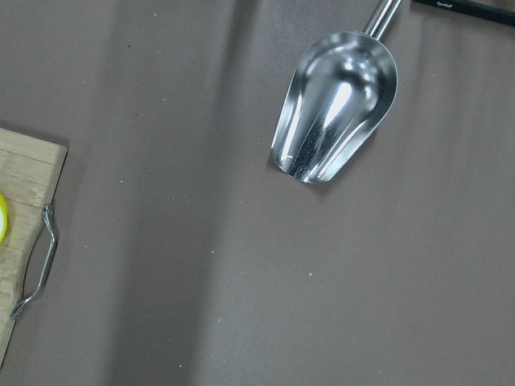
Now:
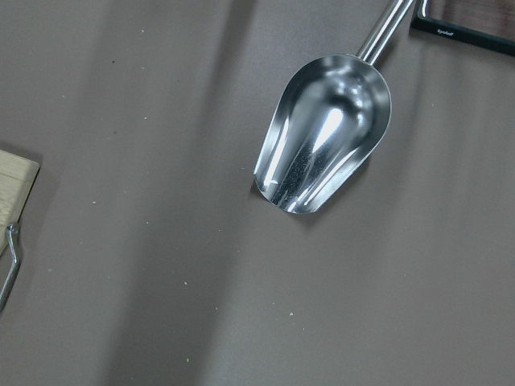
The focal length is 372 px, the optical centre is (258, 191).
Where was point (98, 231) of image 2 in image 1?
[128, 208]
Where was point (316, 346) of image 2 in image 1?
[334, 301]
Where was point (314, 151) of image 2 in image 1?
[325, 124]
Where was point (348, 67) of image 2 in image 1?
[356, 43]
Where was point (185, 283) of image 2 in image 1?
[212, 252]
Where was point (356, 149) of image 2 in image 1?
[366, 121]
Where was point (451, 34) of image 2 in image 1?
[450, 6]
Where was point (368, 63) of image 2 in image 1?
[375, 38]
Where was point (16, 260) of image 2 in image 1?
[54, 239]
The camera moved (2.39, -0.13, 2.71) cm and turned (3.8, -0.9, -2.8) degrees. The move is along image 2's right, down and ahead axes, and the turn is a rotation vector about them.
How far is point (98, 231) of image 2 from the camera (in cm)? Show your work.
Match in image 1: (128, 208)
Lens distortion: small
With the camera's turn undone = (128, 208) rotated by (-3.8, 0.9, 2.8) degrees = (133, 226)
Parallax in x = 133 − 98 = 35 px
Pixels from centre = 133 − 258 = -125 px
Depth = (focal length × move right − pixels from centre × move ahead) ÷ parallax = (372 × 2.39 − (-125) × 2.71) ÷ 35 = (889.08 − (-338.75)) ÷ 35 = 1227.83 ÷ 35 = 35.1 cm
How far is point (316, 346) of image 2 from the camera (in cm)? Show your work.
Match in image 1: (334, 301)
Lens distortion: small
With the camera's turn undone = (334, 301) rotated by (-3.8, 0.9, 2.8) degrees = (336, 333)
Parallax in x = 336 − 316 = 20 px
Pixels from centre = 336 − 258 = 78 px
Depth = (focal length × move right − pixels from centre × move ahead) ÷ parallax = (372 × 2.39 − 78 × 2.71) ÷ 20 = (889.08 − 211.38) ÷ 20 = 677.7 ÷ 20 = 33.9 cm
